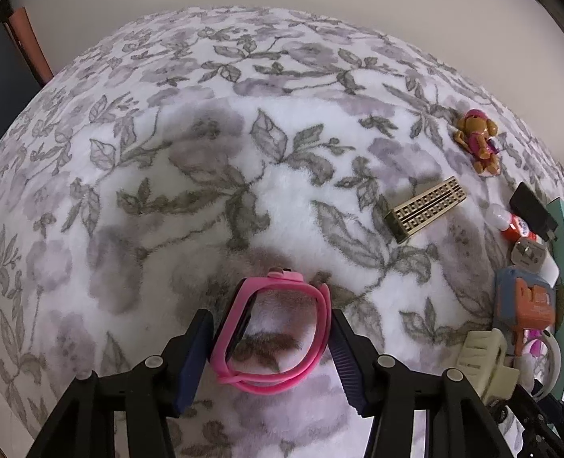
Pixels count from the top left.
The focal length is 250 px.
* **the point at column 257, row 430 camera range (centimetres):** 10
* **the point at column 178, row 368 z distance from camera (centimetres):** 7
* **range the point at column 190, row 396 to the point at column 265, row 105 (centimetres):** 20
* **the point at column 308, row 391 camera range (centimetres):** 11
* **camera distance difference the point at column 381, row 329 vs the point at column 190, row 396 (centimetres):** 6
